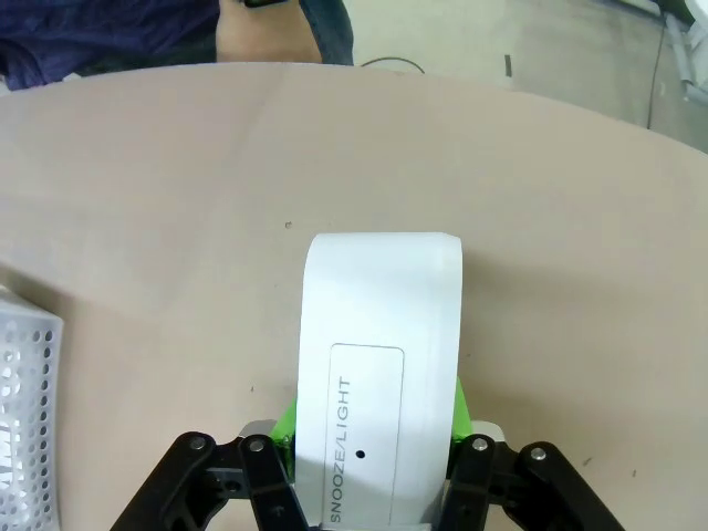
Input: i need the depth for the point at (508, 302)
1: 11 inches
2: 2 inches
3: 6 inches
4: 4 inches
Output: 3: 6 inches
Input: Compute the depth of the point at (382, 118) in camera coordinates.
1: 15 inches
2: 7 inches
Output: 2: 7 inches
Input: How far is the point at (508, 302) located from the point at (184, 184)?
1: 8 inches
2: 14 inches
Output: 1: 8 inches
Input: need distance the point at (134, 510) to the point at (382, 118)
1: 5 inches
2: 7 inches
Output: 2: 7 inches
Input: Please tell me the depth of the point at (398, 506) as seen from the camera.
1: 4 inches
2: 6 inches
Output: 1: 4 inches
